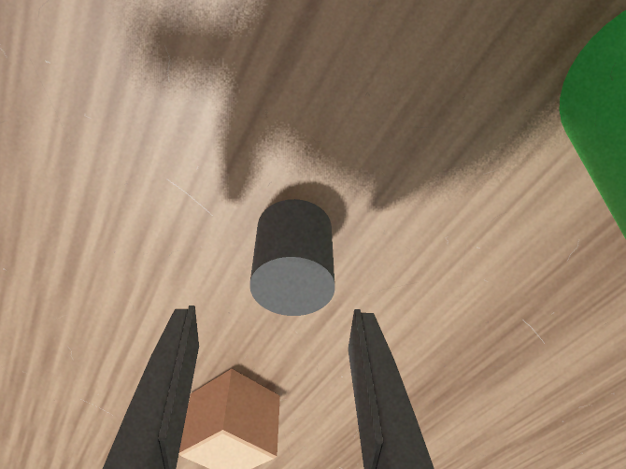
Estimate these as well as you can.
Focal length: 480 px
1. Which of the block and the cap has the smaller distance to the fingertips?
the cap
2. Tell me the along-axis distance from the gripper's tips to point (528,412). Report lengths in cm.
5.8 centimeters more.
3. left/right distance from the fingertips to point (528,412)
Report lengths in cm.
I'd say 13.6 centimeters to the right.
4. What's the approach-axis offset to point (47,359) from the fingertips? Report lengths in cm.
6.5 centimeters or so.
